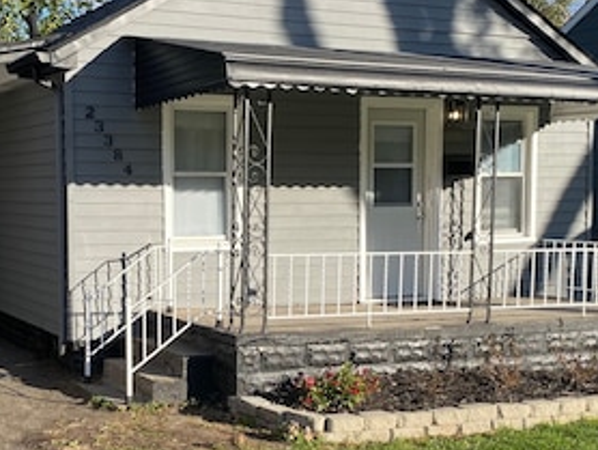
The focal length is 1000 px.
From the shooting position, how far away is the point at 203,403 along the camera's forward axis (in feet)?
27.3

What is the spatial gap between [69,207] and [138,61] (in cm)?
158

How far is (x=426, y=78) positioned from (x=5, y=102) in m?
5.02

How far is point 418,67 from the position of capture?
9203mm

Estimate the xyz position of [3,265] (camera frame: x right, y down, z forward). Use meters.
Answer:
(-3.53, 0.48, 11.66)

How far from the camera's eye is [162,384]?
822 centimetres

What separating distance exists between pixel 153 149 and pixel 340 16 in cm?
269

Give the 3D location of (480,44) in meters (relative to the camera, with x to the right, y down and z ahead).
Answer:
(2.08, -2.06, 11.90)

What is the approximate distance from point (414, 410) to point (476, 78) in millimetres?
3181

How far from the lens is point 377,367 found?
8696mm

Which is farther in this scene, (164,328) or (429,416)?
(164,328)

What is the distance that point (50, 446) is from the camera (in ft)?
22.6

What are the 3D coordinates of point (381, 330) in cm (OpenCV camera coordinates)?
(71, 92, 869)

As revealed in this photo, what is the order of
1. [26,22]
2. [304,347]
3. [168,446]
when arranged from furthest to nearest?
[26,22] → [304,347] → [168,446]

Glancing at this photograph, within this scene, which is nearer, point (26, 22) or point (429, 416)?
point (429, 416)

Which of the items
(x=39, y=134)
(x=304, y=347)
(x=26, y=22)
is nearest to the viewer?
(x=304, y=347)

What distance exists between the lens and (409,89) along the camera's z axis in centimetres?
879

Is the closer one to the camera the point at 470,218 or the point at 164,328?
the point at 164,328

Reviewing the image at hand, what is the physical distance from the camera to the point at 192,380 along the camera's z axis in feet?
27.4

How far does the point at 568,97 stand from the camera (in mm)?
9643

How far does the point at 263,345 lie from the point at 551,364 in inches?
117

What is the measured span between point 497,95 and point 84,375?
4546 millimetres

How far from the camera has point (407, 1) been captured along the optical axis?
37.6 ft
